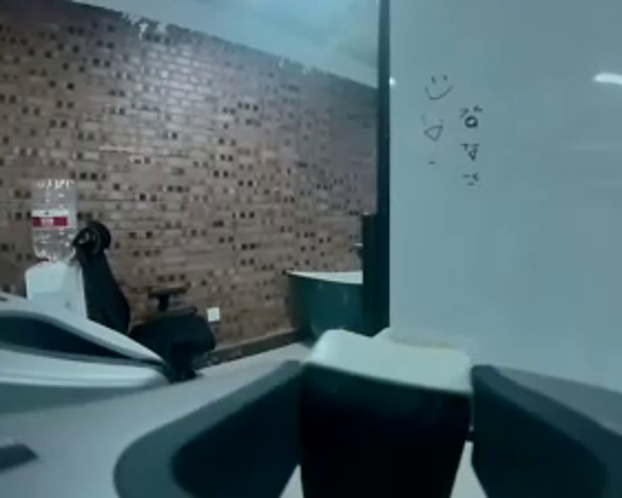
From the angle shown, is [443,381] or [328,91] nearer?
[443,381]

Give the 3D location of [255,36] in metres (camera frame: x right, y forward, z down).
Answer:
(-0.550, 2.562, -1.781)

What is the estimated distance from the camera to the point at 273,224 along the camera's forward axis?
9.308 ft

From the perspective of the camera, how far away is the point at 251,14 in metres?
2.512

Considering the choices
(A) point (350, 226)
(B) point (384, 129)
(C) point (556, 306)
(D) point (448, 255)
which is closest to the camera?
(C) point (556, 306)

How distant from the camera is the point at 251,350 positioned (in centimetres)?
278.3

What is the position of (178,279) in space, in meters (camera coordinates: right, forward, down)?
(-0.949, 2.439, 0.231)

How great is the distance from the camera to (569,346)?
0.333 metres

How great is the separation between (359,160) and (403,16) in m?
2.956

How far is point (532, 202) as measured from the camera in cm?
34.5

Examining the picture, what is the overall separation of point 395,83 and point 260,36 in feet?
8.941

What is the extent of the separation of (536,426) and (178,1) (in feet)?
10.068

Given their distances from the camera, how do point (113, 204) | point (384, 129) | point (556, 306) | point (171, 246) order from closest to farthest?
point (556, 306), point (384, 129), point (113, 204), point (171, 246)

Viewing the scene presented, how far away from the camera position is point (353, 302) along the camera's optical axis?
2496 millimetres

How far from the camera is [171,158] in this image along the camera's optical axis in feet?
7.681

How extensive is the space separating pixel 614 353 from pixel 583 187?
0.213 metres

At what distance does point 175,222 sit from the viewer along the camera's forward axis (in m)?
2.406

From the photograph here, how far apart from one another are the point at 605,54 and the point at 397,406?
1.508 ft

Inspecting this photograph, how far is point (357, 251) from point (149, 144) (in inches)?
82.11

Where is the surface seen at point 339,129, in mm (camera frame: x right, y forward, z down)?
(254, 3143, -1167)

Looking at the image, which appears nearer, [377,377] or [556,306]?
[377,377]

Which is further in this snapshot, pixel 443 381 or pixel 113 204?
pixel 113 204

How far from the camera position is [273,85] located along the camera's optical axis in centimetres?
271.7
